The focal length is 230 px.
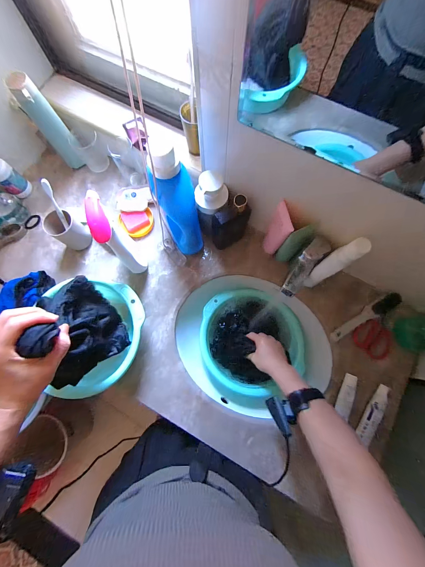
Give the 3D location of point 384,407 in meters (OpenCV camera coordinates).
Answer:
(0.401, 0.288, 0.525)

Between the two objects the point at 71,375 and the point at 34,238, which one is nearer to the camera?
the point at 71,375

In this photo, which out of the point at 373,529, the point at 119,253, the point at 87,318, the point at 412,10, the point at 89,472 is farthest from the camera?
the point at 89,472

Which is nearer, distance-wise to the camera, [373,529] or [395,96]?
[373,529]

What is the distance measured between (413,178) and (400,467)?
2.491 feet

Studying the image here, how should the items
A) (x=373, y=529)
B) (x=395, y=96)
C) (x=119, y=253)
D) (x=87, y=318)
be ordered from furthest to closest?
(x=395, y=96), (x=119, y=253), (x=87, y=318), (x=373, y=529)

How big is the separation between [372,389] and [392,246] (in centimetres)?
35.7

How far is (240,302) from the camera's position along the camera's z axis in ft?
2.268

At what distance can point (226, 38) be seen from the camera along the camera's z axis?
0.286m

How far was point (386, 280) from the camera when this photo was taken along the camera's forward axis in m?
0.592

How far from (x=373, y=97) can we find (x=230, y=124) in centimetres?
62.9

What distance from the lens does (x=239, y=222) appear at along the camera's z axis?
0.603 meters

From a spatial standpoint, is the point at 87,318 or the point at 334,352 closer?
the point at 87,318

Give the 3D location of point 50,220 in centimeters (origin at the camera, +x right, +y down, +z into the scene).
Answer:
(-39.6, -15.5, 55.1)

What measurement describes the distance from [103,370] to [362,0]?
1244mm

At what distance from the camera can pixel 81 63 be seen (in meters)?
0.630

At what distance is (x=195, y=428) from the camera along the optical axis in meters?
0.531

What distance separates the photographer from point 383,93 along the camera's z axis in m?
0.669

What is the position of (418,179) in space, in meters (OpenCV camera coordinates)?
(0.617, -0.311, 0.676)

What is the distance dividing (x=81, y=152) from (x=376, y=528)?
0.952 metres

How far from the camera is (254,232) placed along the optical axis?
1.983 feet

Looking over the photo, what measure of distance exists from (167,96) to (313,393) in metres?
0.747

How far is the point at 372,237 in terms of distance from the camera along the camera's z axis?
597mm
